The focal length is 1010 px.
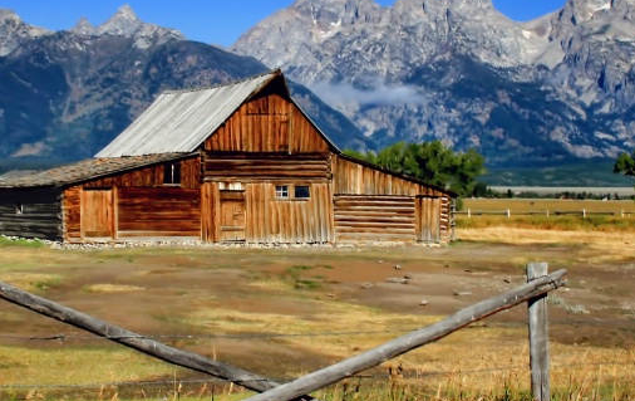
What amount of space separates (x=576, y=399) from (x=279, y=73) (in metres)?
43.5

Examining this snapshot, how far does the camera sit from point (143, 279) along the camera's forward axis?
32508mm

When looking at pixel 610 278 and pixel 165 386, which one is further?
pixel 610 278

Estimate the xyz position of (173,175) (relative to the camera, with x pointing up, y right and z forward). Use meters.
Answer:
(1.26, -7.20, 50.32)

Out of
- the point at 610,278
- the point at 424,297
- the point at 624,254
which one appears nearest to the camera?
the point at 424,297

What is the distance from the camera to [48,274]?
109ft

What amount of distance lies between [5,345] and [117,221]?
100.0 feet

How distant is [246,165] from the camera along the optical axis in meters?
51.9

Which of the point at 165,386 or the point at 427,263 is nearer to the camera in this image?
the point at 165,386

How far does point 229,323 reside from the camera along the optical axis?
73.6 ft

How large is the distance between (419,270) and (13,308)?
1826 cm

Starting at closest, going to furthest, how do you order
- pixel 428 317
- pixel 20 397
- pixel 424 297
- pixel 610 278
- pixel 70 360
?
pixel 20 397 < pixel 70 360 < pixel 428 317 < pixel 424 297 < pixel 610 278

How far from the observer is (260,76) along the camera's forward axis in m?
53.2

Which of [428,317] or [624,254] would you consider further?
[624,254]

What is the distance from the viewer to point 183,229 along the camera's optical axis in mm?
50512

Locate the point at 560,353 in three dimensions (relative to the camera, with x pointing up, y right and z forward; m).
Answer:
(-2.82, 4.47, 18.67)

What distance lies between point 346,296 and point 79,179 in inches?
894

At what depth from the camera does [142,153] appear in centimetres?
5825

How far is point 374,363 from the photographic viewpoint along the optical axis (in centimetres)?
888

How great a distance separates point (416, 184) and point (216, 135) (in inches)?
447

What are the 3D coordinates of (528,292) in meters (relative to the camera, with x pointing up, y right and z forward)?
(-0.84, 1.94, 9.27)

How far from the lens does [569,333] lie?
21.7m

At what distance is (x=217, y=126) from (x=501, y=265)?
17228 millimetres
